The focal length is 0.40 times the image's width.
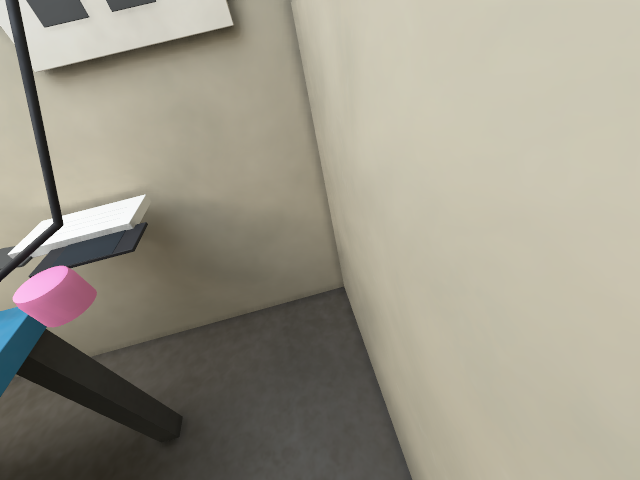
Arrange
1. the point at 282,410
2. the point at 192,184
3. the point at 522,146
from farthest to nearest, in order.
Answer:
the point at 282,410 → the point at 192,184 → the point at 522,146

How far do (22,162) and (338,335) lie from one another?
1.208m

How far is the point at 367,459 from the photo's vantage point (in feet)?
2.838

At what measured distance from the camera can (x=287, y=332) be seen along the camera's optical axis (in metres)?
1.257

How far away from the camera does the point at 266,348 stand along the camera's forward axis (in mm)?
1216

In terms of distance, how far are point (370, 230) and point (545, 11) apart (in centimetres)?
38.7

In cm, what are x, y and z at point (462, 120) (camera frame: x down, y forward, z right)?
(-7.3, 16.5, 8.7)

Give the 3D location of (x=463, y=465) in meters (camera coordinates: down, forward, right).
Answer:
(0.274, 0.330, 0.174)

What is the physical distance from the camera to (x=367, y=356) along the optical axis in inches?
43.67

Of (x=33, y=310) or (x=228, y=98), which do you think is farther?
(x=228, y=98)

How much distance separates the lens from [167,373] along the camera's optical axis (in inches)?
47.66

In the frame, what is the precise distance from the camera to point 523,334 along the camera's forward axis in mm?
163

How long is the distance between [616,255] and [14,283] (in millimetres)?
1552

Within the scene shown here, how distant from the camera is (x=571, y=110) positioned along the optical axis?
0.338ft

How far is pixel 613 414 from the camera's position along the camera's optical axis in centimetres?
11.9

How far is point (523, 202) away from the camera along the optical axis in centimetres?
13.7

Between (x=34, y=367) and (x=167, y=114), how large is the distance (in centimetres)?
69.8

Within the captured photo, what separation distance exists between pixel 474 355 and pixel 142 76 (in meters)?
0.925

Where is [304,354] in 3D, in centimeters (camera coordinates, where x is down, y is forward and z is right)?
(48.9, 116.3, -6.6)

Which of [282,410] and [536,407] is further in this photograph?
[282,410]

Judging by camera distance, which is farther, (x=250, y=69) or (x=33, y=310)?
(x=250, y=69)

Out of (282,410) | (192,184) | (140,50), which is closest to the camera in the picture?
(140,50)

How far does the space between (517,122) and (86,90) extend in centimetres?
96.4
